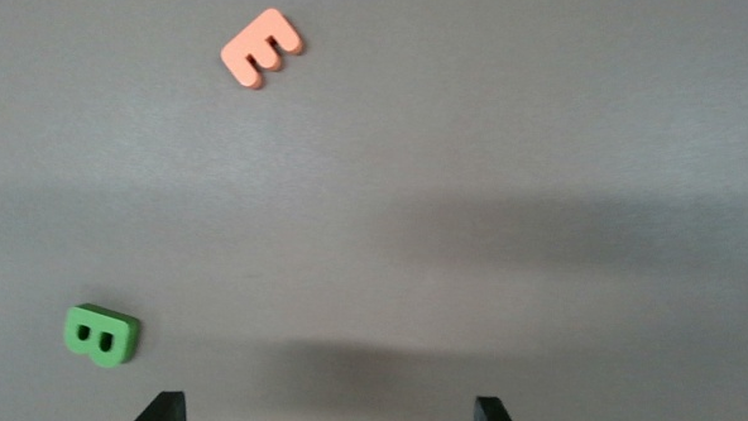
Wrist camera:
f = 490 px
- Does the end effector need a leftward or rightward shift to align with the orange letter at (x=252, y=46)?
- The orange letter at (x=252, y=46)? left.
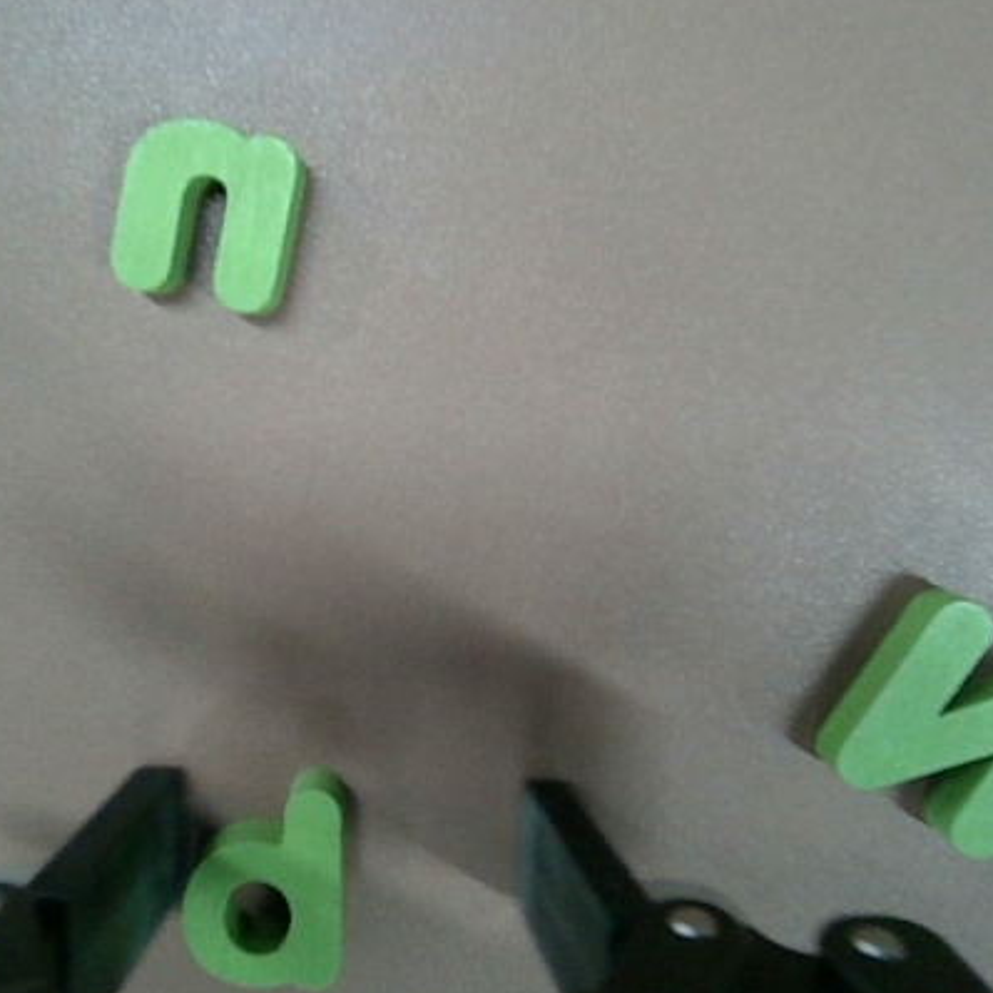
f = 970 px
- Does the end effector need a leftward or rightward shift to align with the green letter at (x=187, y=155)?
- The green letter at (x=187, y=155)? left.
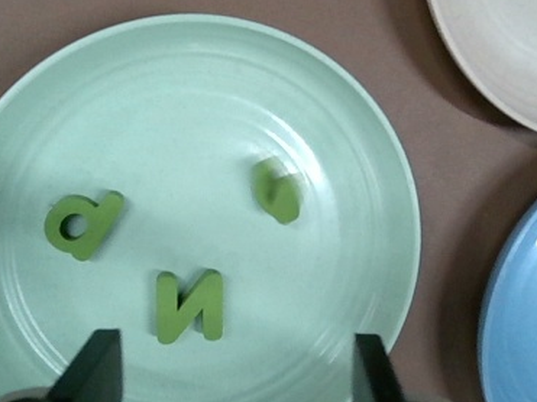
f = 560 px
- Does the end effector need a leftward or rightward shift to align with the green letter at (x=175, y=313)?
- The green letter at (x=175, y=313)? left.
